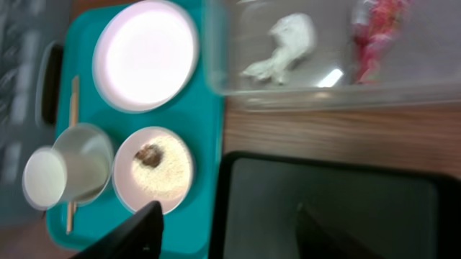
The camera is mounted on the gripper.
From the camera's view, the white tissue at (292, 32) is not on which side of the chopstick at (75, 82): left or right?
Left.
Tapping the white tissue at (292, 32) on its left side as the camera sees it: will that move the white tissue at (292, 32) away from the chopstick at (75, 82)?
Yes.
